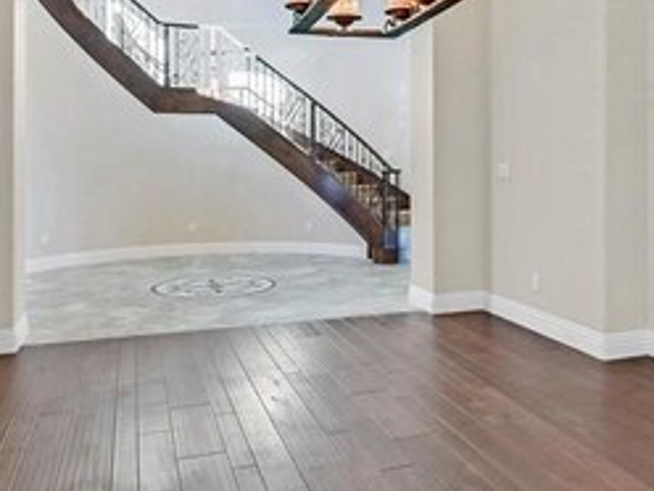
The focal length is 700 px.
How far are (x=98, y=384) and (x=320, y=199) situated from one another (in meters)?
5.94

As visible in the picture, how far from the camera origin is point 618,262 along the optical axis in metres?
4.34

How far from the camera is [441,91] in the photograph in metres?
5.48

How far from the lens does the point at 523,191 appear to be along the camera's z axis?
5143 millimetres

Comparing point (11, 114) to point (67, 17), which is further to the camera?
point (67, 17)

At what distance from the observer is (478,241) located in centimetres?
569

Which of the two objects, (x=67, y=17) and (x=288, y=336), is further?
(x=67, y=17)

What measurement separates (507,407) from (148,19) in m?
8.21

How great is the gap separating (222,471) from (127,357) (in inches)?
74.3

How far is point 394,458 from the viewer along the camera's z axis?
3076 millimetres

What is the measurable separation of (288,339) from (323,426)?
1.66 meters

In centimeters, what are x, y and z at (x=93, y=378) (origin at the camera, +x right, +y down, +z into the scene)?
(-132, 73, 427)

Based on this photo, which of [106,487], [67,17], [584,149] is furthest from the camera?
[67,17]

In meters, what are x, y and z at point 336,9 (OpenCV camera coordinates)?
(0.05, -1.11, 3.16)

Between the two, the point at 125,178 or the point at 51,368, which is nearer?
the point at 51,368

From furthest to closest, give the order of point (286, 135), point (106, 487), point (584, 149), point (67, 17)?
point (286, 135)
point (67, 17)
point (584, 149)
point (106, 487)

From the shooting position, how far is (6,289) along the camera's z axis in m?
4.78

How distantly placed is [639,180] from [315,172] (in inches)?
217

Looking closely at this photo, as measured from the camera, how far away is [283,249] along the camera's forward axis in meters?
9.97

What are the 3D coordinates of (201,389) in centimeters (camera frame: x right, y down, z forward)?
(-67, 76, 403)

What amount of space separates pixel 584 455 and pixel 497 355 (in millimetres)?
1498

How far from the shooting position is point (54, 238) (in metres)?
8.75

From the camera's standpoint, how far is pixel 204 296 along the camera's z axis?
6772 millimetres
